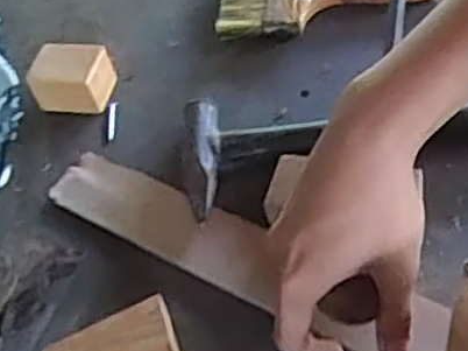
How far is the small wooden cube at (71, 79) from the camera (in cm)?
58.6
